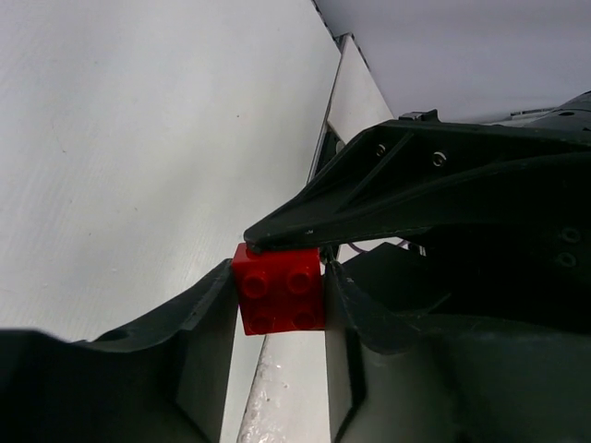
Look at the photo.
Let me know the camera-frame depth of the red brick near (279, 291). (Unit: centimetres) 13 centimetres
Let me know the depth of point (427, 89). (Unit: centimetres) 70 centimetres
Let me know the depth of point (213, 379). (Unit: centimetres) 10 centimetres
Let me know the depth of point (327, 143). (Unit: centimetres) 55 centimetres
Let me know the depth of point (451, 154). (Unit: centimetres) 13 centimetres
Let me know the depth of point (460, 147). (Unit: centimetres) 13 centimetres
